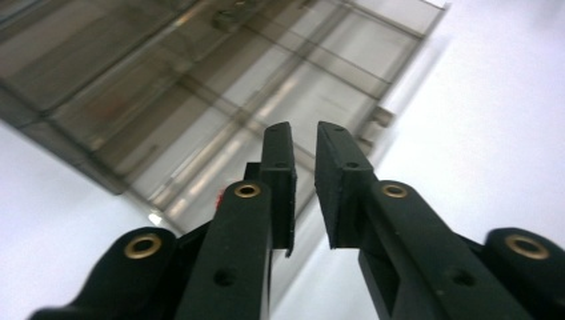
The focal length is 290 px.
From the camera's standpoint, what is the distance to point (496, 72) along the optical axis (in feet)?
0.693

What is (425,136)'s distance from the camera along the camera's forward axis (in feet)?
0.613

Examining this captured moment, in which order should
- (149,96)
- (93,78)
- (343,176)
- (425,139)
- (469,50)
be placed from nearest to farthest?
(343,176) → (93,78) → (149,96) → (425,139) → (469,50)

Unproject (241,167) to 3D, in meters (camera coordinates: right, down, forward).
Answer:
(-0.025, 0.004, 0.178)

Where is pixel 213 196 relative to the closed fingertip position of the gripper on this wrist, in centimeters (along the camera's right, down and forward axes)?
(-5.0, 1.9, 5.8)

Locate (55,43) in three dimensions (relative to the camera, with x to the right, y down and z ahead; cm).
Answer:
(-7.9, -4.1, 10.0)

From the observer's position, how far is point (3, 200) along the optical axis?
16.9 cm

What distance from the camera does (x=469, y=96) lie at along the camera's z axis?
201mm

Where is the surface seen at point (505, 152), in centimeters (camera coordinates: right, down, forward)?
(14.1, -0.5, 18.1)

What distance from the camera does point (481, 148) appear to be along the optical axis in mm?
182

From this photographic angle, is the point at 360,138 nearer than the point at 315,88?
Yes

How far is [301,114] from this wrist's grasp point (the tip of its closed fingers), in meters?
0.090

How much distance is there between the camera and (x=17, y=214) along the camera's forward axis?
6.52 inches

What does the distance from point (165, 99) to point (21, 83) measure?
0.103m

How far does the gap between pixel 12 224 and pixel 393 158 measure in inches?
8.90

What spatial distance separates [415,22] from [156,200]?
0.238 metres

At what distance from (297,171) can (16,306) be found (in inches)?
6.29

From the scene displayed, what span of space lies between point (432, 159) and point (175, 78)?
15.9cm

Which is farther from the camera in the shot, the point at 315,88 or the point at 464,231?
the point at 315,88

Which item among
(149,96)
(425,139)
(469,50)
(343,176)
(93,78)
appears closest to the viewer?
(343,176)

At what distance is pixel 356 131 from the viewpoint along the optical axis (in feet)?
0.618

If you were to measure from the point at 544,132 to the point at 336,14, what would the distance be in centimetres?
17.2

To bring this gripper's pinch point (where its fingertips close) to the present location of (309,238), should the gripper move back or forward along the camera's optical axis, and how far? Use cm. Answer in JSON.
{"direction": "forward", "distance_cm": 4.7}

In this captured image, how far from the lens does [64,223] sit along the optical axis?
0.163 m

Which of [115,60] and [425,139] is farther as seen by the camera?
[425,139]

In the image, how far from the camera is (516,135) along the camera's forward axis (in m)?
0.187

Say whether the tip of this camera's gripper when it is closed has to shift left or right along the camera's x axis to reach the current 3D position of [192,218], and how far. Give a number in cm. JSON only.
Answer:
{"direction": "left", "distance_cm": 6.1}
